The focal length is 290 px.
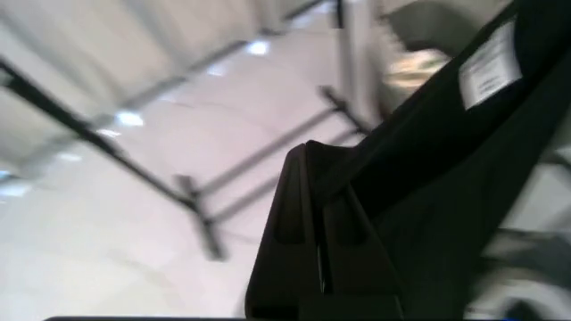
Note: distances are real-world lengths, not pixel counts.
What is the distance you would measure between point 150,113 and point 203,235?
2.630 feet

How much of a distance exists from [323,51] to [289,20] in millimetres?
321

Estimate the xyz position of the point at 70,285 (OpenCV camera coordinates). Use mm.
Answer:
(-821, 473, 1098)

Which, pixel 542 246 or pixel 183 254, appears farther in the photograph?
pixel 183 254

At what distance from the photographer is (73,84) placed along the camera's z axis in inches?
51.38

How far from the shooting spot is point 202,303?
3.125 ft

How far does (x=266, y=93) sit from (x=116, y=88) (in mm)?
764

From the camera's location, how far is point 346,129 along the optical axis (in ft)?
3.853

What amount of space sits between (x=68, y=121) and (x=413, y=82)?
77.3cm

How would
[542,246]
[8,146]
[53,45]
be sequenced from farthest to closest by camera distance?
[8,146] → [53,45] → [542,246]

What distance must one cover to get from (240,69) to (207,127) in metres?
0.383

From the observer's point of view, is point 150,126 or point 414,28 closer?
point 414,28

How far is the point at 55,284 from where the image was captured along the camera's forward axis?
1115 millimetres

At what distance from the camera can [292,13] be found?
1582 millimetres

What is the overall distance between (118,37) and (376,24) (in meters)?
1.146

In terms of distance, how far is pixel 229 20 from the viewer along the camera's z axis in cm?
147.8

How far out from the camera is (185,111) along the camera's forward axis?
1.449m

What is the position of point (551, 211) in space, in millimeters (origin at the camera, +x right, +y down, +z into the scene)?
(815, 147, 870)

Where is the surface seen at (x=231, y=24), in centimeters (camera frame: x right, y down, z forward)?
(-27.4, -72.7, 149.9)

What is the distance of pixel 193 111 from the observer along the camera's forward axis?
1.436 meters

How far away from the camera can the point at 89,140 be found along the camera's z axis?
0.657 metres

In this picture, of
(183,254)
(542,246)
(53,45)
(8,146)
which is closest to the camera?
(542,246)

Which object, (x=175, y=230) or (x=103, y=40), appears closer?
(x=175, y=230)
